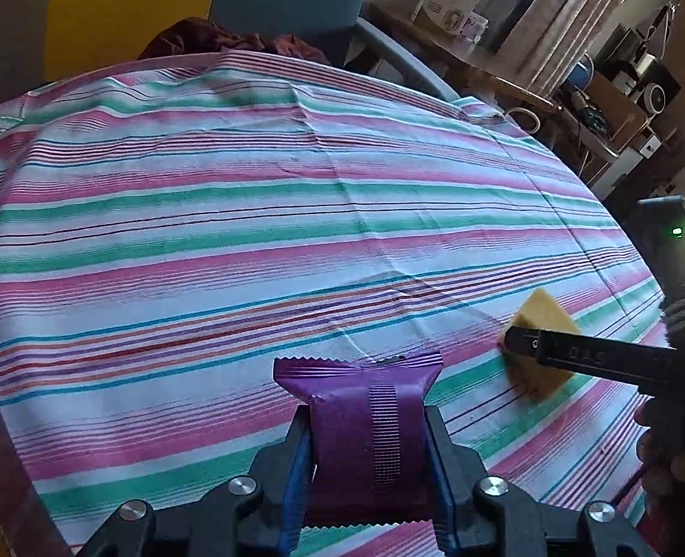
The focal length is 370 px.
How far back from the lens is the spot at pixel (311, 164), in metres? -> 0.305 metres
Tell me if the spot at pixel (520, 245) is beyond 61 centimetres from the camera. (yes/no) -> no
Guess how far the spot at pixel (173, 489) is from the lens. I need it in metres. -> 0.129 metres
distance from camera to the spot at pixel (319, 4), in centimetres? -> 70.5 centimetres
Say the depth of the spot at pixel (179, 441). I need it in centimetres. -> 14.4 centimetres
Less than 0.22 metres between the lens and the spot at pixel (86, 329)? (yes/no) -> yes
